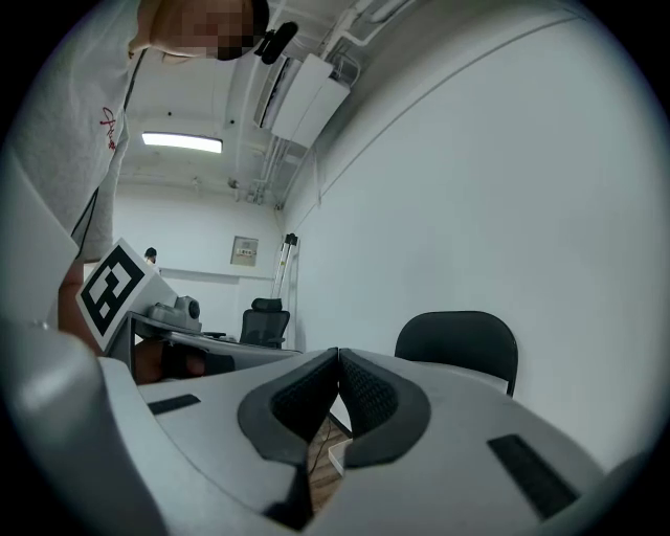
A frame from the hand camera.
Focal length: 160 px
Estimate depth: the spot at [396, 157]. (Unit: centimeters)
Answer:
about 80cm
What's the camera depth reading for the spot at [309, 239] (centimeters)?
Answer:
about 182cm
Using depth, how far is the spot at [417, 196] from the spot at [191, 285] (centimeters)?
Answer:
about 350cm
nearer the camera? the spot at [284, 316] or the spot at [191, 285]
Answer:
the spot at [284, 316]
